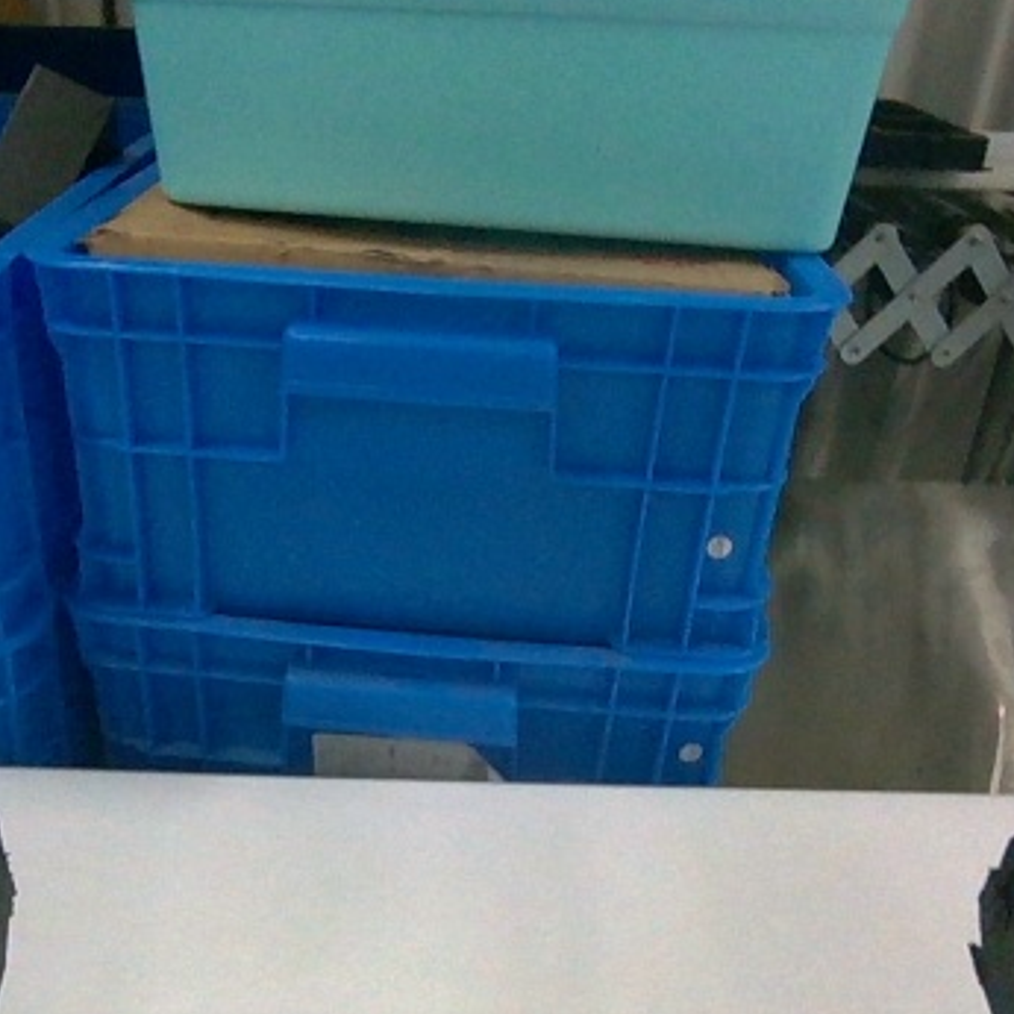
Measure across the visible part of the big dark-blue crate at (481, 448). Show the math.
Physical size ≈ 28.6 cm
Opposite edges: (77, 442), (786, 453)
Size in pixels = √((786 - 77)² + (453 - 442)²) = 709 px
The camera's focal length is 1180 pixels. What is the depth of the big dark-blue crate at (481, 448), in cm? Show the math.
Distance = focal length · physical size / size in pixels = 1180 · 28.6 / 709 = 47.6 cm
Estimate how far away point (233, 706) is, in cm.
54.1
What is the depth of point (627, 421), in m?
0.463
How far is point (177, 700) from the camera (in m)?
0.541
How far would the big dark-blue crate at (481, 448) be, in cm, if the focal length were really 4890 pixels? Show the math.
Distance = focal length · physical size / size in pixels = 4890 · 28.6 / 709 = 197.3 cm
